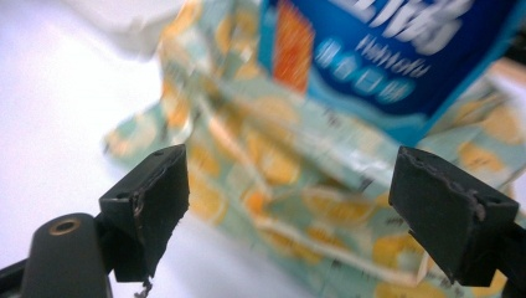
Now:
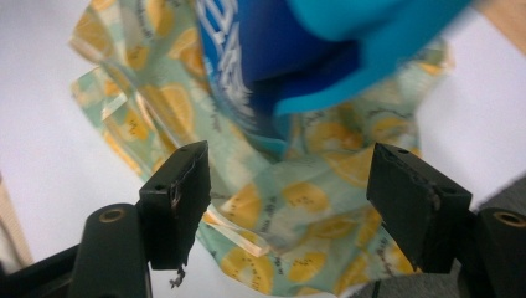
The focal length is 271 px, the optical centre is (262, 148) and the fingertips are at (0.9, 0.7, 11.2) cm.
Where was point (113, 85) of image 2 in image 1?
[176, 114]
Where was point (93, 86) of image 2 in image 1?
[140, 128]
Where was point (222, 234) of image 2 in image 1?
[356, 269]
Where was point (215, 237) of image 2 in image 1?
[348, 279]
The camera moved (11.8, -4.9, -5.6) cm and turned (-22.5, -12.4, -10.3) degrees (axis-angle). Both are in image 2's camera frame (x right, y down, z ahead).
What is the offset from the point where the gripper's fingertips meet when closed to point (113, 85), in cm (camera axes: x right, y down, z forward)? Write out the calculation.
In image 1: (176, 114)
Lens distortion: small
Without the rotation = (176, 114) rotated by (22.5, 12.4, 10.3) degrees = (248, -14)
Shift in x = 248 - 113 = 135 px
Pixels from centre = 248 - 262 = -14 px
Depth = (focal length * move right - pixels from centre * move ahead) / shift = (271 * 11.8 - (-14) * (-5.6)) / 135 = (3197.8 - 78.4) / 135 = 3119.4 / 135 = 23.1 cm
Right of the camera: about -12.8 cm
Down from the camera: about -5.5 cm
Offset = (right, down, depth) - fingertips = (-12.8, -5.5, 23.1) - (0.9, 0.7, 11.2) = (-13.7, -6.2, 11.9) cm
Between the fingers? no
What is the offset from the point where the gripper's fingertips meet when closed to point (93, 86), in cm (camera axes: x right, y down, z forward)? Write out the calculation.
In image 1: (140, 128)
Lens distortion: small
Without the rotation = (140, 128) rotated by (22.5, 12.4, 10.3) degrees = (211, -1)
Shift in x = 211 - 93 = 118 px
Pixels from centre = 211 - 262 = -51 px
Depth = (focal length * move right - pixels from centre * move ahead) / shift = (271 * 11.8 - (-51) * (-5.6)) / 118 = (3197.8 - 285.6) / 118 = 2912.2 / 118 = 24.7 cm
Right of the camera: about -15.6 cm
Down from the camera: about -5.8 cm
Offset = (right, down, depth) - fingertips = (-15.6, -5.8, 24.7) - (0.9, 0.7, 11.2) = (-16.5, -6.5, 13.5) cm
Between the fingers? no
